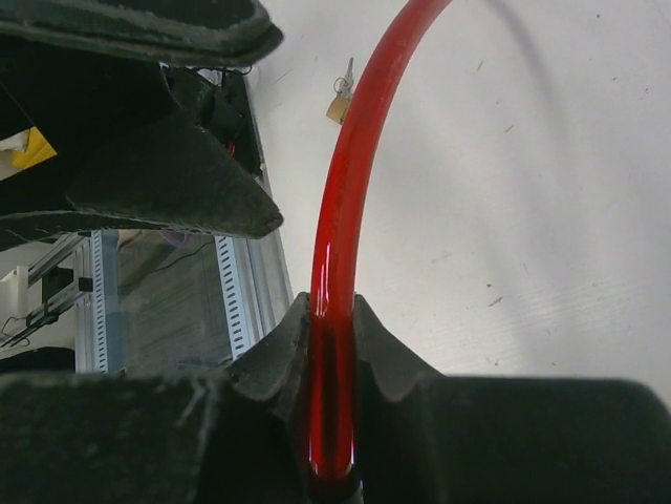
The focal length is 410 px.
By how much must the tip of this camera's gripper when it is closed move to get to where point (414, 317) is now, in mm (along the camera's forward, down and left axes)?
(276, 48, -82)

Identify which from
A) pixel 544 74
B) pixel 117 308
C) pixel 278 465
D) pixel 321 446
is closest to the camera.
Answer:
pixel 278 465

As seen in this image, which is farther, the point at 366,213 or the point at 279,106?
the point at 279,106

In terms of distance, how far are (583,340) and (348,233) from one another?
1.029ft

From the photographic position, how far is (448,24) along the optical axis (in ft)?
1.485

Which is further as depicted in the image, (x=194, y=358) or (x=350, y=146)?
(x=194, y=358)

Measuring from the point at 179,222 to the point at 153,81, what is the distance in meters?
0.060

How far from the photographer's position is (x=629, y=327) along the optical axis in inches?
12.67

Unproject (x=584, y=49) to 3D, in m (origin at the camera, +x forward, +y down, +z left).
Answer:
(0.370, -0.188, -0.227)

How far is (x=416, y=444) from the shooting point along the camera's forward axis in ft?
0.142

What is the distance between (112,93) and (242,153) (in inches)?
18.54

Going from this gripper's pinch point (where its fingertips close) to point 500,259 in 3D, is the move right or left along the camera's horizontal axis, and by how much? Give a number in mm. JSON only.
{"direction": "right", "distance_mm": 156}

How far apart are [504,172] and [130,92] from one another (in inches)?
13.48

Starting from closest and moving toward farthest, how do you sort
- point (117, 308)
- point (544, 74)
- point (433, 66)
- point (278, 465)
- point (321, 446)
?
point (278, 465) < point (321, 446) < point (544, 74) < point (433, 66) < point (117, 308)

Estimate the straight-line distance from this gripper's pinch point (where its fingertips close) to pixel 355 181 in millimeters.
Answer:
52

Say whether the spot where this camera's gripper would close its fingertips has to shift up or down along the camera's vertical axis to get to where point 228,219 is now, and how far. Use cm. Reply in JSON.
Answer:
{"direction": "up", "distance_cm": 3.0}

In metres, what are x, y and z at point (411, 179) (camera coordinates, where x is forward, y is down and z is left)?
(0.451, -0.084, -0.082)

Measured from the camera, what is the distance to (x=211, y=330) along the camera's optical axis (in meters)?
0.630

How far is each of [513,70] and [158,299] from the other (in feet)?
2.187

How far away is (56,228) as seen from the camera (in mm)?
147

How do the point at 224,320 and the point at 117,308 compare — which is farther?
the point at 117,308

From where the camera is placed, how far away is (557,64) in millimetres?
381

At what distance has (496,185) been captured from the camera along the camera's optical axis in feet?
1.305

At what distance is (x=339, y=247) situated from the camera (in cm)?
11.0

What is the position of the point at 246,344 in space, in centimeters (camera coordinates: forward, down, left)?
(55.8, 12.3, 12.3)

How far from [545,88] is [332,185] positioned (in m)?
0.363

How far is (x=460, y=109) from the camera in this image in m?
0.430
